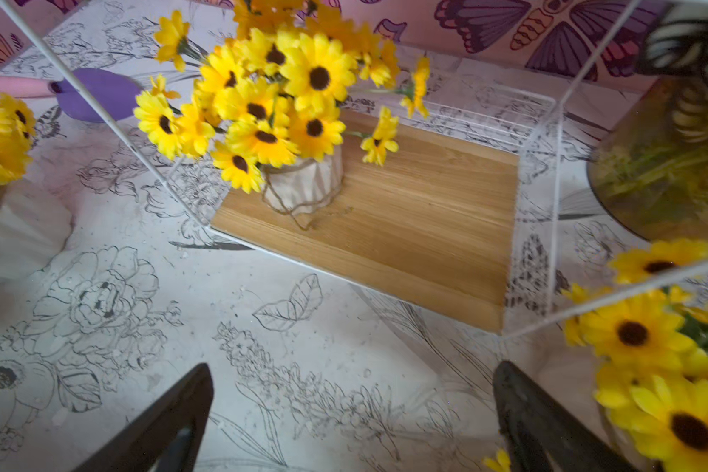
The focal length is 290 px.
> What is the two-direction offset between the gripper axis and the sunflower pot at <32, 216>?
29.6 centimeters to the left, 3.0 centimeters down
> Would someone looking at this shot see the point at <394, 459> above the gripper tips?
no
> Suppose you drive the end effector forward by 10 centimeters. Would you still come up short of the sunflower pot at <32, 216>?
yes
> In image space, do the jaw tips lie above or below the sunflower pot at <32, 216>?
below
